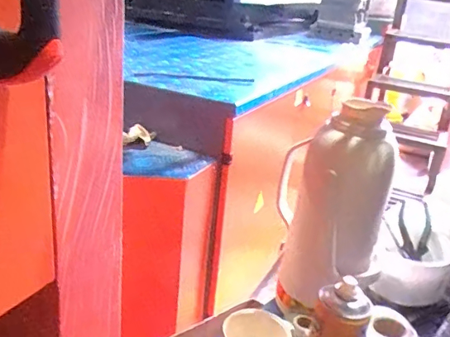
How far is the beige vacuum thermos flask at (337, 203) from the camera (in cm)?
70.0
